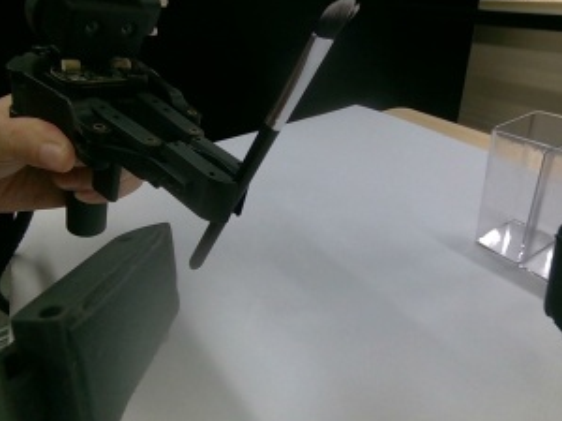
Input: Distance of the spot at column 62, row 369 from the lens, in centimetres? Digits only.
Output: 5.8
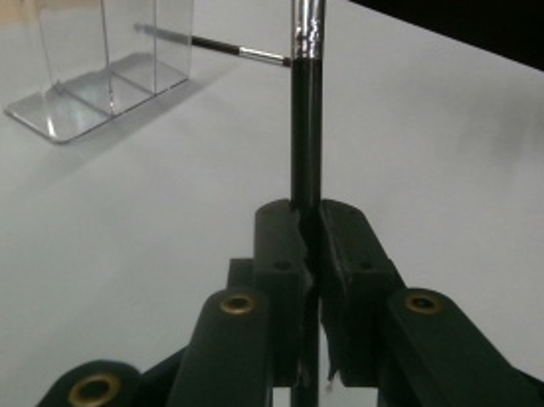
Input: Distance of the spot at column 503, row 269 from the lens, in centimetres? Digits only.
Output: 25.1
